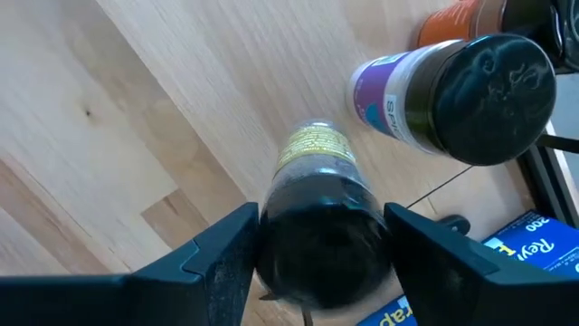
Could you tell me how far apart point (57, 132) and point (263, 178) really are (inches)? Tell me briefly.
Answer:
6.8 inches or so.
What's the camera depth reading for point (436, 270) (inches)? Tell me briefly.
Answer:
Depth: 2.8 inches.
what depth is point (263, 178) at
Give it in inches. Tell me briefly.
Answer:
8.3 inches from the camera.
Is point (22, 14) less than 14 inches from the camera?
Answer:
yep
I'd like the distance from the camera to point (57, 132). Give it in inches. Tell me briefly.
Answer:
About 9.1 inches from the camera.
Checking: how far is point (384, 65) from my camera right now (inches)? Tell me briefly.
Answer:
Somewhere near 5.8 inches.
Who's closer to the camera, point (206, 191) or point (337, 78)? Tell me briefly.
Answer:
Point (337, 78) is in front.
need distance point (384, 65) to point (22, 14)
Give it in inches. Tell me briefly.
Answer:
That's roughly 10.1 inches.
